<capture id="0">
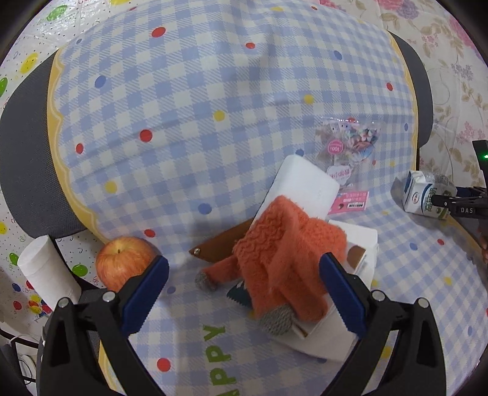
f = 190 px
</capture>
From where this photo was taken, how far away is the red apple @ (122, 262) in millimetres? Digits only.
168
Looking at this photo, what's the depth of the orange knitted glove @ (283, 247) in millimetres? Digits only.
134
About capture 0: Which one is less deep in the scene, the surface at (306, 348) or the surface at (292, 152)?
surface at (306, 348)
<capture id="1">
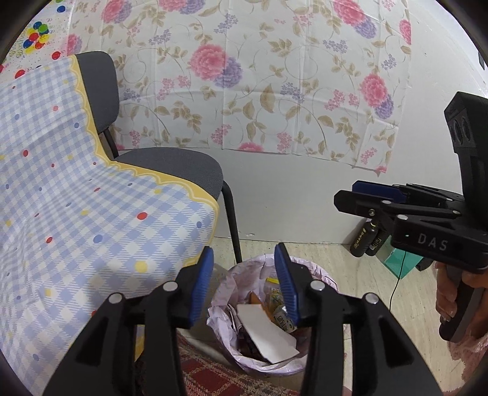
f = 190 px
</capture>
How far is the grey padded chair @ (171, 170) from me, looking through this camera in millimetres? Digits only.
322
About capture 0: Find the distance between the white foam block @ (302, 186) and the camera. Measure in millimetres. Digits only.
185
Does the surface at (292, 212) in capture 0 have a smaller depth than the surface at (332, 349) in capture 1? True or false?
false
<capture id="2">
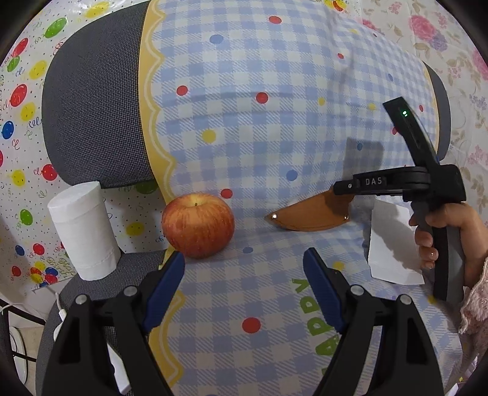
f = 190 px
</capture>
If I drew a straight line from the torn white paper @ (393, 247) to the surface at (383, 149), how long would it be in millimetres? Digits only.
163
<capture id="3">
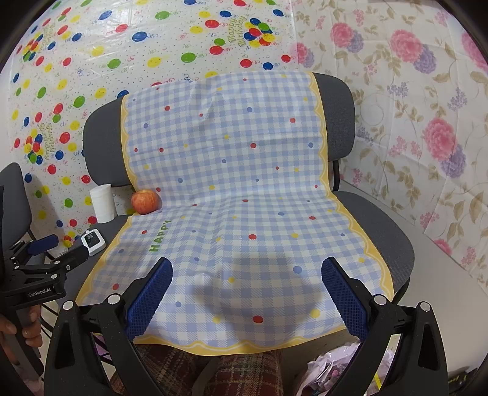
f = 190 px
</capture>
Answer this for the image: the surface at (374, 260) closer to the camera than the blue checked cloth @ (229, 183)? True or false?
true
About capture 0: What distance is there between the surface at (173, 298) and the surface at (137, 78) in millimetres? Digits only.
232
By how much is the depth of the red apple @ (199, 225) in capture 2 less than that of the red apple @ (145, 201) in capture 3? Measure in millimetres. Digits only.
283
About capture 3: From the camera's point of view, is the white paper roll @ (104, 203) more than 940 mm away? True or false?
false
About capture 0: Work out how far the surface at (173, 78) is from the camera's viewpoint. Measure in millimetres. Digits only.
134
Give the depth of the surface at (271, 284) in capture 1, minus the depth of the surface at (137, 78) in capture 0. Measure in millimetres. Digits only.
325
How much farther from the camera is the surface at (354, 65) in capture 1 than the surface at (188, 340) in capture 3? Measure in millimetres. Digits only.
134
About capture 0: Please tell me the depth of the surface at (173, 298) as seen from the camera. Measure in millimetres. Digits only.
182
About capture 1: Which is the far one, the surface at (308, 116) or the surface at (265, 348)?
surface at (308, 116)
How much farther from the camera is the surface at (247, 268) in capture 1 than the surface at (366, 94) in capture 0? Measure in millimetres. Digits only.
211
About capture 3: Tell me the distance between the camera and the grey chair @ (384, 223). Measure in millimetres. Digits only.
345
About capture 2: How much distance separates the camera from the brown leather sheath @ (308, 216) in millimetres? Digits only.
238
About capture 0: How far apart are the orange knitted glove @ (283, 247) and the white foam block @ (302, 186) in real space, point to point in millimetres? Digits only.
78
